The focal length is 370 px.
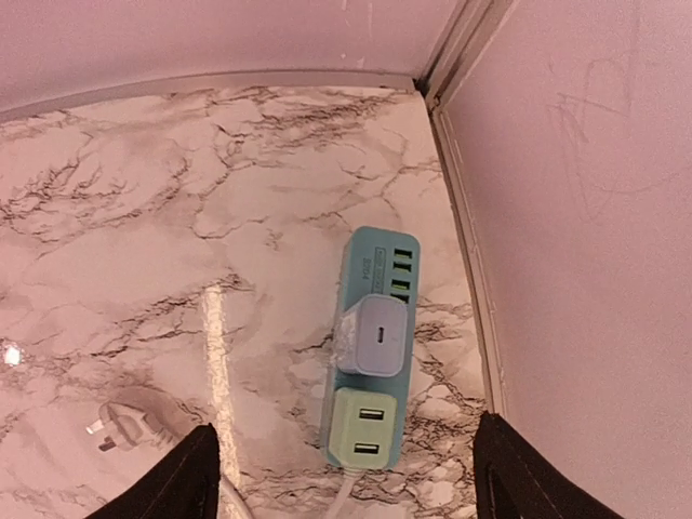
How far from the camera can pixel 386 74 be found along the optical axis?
0.344m

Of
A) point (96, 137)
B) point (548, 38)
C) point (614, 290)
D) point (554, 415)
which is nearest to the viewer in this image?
point (614, 290)

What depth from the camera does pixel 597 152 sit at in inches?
7.65

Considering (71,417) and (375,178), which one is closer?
(71,417)

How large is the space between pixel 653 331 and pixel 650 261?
4.1 centimetres

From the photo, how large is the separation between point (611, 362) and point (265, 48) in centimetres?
37.4

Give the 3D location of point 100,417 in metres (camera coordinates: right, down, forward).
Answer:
(-0.168, 0.114, 0.210)

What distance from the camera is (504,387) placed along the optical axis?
0.272 meters

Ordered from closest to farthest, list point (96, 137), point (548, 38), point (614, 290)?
point (614, 290) < point (548, 38) < point (96, 137)

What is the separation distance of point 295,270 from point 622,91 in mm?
251

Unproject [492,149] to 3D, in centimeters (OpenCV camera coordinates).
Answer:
(14.0, -9.7, 30.9)

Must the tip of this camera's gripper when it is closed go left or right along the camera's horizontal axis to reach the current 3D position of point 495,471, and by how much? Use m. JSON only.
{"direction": "right", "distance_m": 0.037}

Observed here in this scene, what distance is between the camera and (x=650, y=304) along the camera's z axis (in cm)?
16.2

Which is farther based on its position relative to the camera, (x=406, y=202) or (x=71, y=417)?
(x=406, y=202)

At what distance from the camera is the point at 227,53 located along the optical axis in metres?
0.301

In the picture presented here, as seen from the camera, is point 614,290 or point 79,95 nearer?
point 614,290

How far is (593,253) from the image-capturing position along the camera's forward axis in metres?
0.207

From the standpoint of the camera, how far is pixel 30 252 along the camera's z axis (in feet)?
0.762

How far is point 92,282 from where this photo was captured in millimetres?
237

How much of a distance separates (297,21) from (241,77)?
0.074 meters

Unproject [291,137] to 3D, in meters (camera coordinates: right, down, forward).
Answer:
(-0.038, -0.099, 0.299)

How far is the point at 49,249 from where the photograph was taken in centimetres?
23.7

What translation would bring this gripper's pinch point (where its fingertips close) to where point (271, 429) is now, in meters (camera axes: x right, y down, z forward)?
(-0.045, 0.065, 0.138)

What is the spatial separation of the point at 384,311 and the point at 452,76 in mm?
272

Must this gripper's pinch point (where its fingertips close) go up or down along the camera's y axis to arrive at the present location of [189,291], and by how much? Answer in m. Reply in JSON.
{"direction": "up", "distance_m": 0.028}

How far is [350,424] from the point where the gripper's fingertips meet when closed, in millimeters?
84

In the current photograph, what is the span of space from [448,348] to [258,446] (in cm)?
15.4
